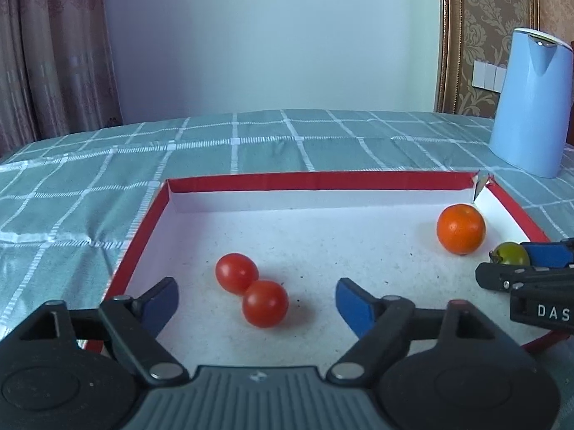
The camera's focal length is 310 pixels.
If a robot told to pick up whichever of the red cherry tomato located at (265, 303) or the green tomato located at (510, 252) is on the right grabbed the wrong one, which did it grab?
The red cherry tomato
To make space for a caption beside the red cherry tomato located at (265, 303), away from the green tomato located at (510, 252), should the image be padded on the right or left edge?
Left
